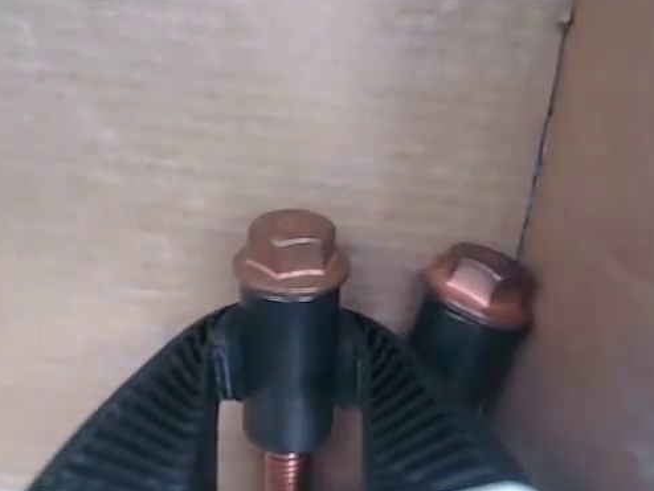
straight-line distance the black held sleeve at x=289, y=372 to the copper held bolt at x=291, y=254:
0.9 in
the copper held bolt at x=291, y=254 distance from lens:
4.1 in
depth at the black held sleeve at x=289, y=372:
4.4 in
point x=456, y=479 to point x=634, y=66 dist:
2.4 in
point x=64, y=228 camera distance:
4.9 in
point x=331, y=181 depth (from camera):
4.7 in
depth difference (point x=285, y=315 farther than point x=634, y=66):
0.9 in
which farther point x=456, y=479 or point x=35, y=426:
point x=35, y=426
